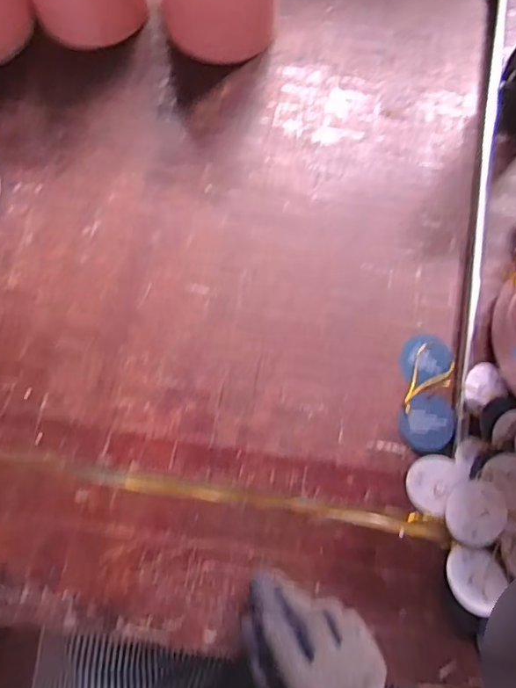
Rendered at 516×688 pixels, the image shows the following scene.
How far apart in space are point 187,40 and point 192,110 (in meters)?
0.08

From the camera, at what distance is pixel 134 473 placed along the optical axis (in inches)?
18.86

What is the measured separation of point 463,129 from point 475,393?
12.23 inches

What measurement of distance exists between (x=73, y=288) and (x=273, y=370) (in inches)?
8.56

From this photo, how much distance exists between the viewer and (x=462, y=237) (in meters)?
0.56

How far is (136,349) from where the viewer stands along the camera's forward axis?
51.0cm

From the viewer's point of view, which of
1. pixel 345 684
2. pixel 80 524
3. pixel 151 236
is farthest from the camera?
pixel 151 236

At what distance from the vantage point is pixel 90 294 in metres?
0.53

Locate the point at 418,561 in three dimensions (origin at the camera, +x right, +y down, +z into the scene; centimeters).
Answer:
(14.1, 19.0, 46.4)

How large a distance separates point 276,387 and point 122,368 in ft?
0.49

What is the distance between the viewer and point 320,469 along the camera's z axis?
0.48 metres

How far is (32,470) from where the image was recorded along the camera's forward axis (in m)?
0.47

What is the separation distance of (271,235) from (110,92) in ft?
0.85

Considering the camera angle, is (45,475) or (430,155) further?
(430,155)

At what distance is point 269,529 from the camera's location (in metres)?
0.47

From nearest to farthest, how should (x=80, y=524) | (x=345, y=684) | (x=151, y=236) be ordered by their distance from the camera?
1. (x=345, y=684)
2. (x=80, y=524)
3. (x=151, y=236)

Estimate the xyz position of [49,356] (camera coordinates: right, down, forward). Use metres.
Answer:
(-0.202, 0.012, 0.508)

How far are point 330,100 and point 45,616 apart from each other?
0.60 m

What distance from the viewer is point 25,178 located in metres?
0.57

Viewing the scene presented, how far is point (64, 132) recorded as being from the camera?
0.58m

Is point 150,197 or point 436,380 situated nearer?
point 436,380

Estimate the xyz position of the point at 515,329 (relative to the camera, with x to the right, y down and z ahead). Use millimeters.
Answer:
(237, -14, 485)

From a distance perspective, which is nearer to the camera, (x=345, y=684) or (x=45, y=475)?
(x=345, y=684)
